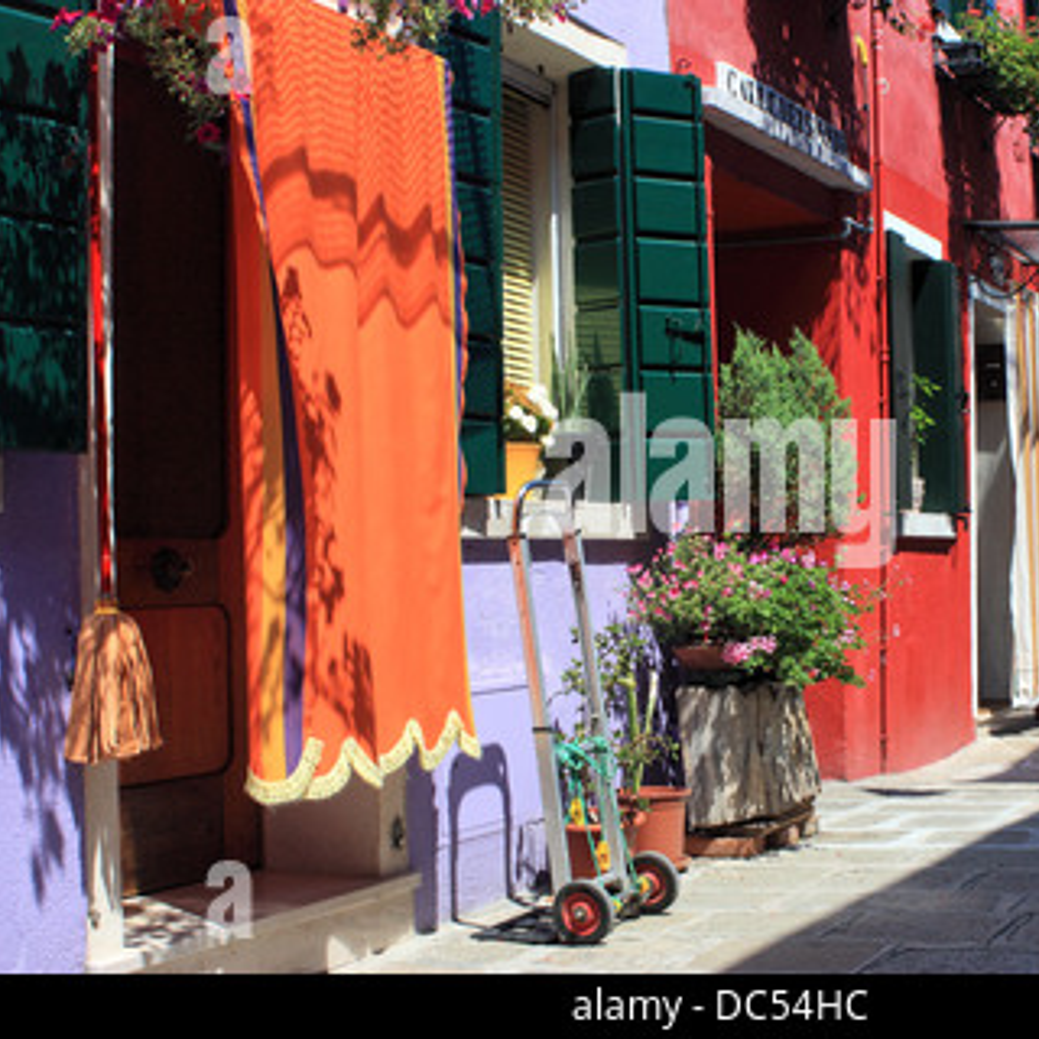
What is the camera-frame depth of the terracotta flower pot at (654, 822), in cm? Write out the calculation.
Edges: (678, 786), (679, 871)
Actual size across the view ~ 29.6 cm
Apparent size = sqrt((679 - 678)**2 + (871 - 786)**2) = 85 px
Focal length ~ 1740 px
Distance from the camera = focal length * actual size / apparent size = 1740 * 29.6 / 85 = 605.9 cm
